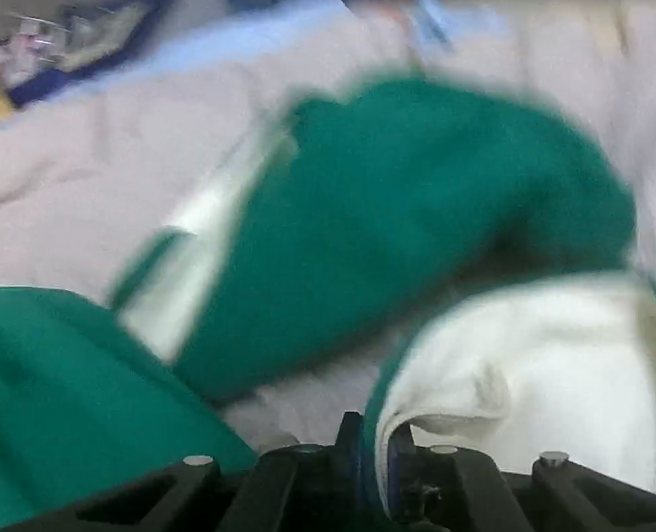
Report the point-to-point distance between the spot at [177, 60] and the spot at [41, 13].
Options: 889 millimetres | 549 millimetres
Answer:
889 millimetres
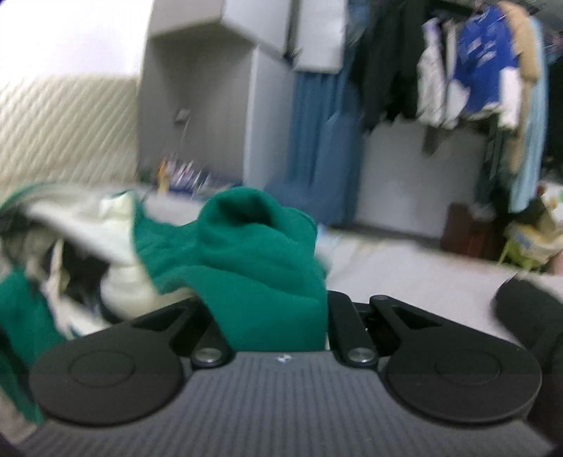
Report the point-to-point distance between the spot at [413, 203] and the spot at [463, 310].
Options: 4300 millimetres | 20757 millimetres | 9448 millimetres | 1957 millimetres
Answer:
1957 millimetres
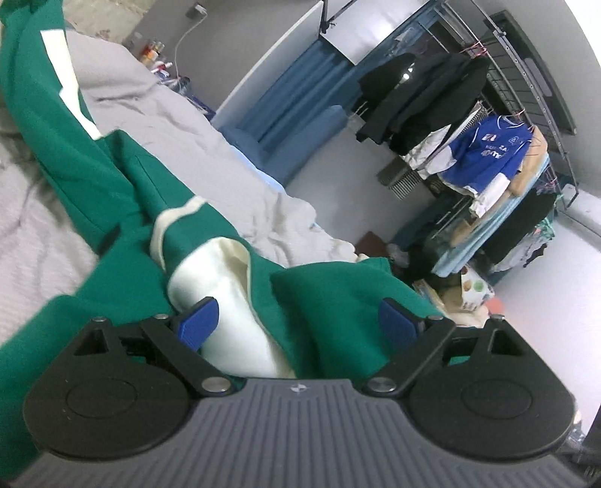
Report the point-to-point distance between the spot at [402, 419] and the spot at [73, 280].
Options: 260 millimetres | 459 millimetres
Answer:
260 millimetres
